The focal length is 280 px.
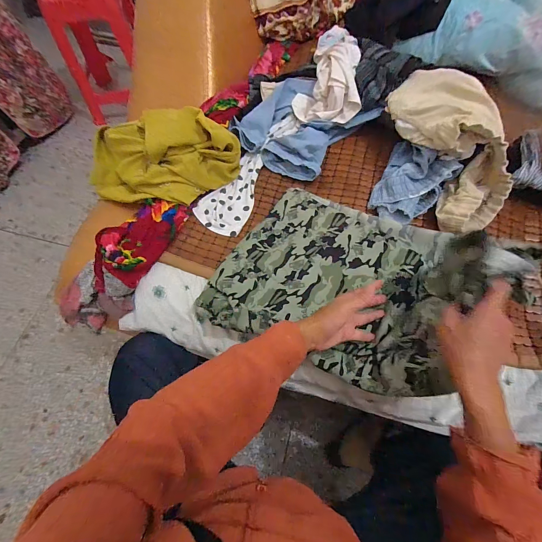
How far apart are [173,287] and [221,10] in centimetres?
68.1

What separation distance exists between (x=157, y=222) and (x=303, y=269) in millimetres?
313

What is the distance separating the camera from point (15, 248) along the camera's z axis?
1107mm

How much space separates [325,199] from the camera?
0.585m

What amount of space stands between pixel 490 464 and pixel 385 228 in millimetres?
367

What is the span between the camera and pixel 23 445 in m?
0.774

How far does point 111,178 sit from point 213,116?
0.955 feet

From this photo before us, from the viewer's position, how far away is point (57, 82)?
4.347ft

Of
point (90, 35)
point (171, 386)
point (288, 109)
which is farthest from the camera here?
point (90, 35)

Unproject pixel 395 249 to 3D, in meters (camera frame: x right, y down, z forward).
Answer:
(0.216, -0.037, 0.493)

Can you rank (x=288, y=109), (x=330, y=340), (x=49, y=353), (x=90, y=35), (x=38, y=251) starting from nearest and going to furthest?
(x=330, y=340)
(x=288, y=109)
(x=49, y=353)
(x=38, y=251)
(x=90, y=35)

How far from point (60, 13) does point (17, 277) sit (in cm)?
108.2

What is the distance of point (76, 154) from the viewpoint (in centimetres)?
131.9

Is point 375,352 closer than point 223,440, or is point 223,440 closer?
point 223,440

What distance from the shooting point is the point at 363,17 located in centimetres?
80.1

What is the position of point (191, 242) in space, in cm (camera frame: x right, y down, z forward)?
(-16.0, -5.8, 57.1)

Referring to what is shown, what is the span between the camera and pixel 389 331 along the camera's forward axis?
43.7 centimetres

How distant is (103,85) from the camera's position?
4.787 ft

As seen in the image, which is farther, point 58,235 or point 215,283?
point 58,235

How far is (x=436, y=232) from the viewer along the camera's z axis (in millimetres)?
497

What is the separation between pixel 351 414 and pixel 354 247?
1.698 feet

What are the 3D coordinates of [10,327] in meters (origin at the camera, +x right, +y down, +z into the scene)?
(-0.865, 0.186, 0.942)

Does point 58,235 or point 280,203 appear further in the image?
point 58,235
